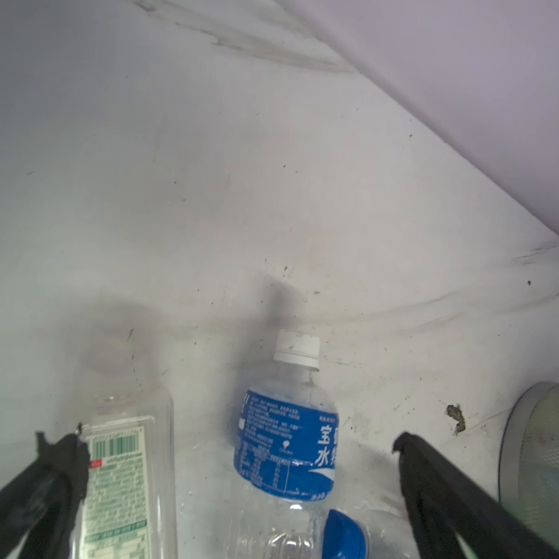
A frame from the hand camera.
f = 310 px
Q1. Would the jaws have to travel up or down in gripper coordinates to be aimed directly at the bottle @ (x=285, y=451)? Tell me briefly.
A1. Move the gripper down.

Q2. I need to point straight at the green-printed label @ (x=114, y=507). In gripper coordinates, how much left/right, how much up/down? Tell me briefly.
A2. Move the gripper 6.0 centimeters left and 6.6 centimeters down.

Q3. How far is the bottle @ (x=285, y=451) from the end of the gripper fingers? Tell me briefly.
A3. The bottle @ (x=285, y=451) lies roughly 9.7 centimeters from the fingertips.

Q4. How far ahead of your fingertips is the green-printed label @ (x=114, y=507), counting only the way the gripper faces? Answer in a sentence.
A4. Measured along the approach axis, the fingertips are short of the green-printed label @ (x=114, y=507) by 2.2 centimeters.

